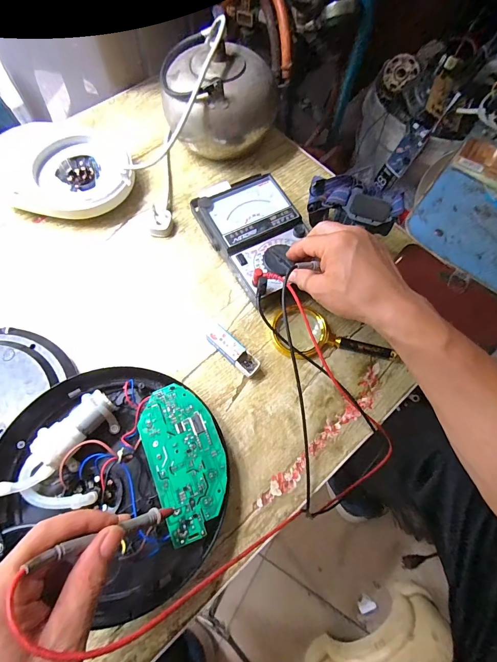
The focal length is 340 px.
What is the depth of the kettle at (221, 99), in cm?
50.4
